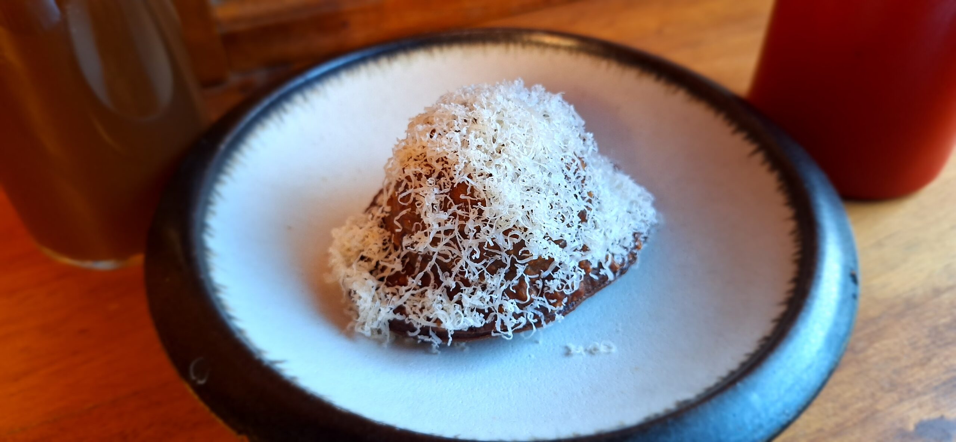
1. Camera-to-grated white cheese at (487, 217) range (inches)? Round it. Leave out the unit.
10
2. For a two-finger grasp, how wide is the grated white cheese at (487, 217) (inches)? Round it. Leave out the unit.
3
